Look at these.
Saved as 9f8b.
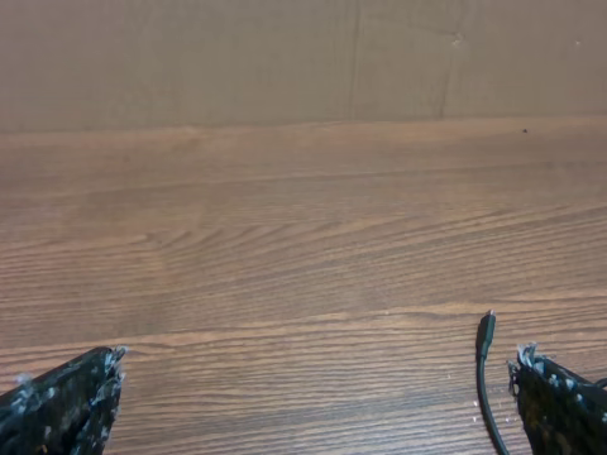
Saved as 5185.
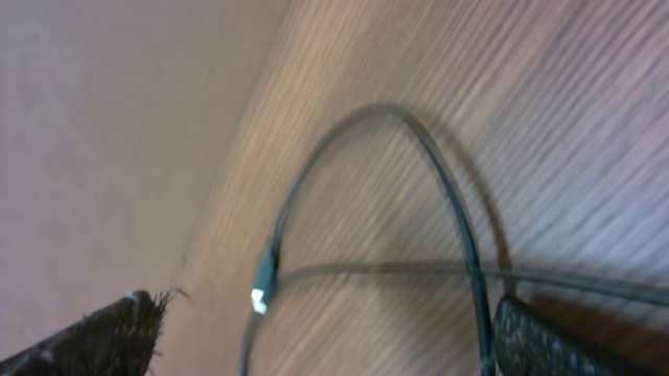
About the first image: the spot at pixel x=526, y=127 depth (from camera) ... 23.4 inches
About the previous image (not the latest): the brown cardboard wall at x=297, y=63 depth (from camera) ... 22.3 inches
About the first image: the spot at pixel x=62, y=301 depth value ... 13.0 inches
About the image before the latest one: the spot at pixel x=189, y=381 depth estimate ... 10.7 inches
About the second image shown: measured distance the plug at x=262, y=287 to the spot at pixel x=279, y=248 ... 1.2 inches
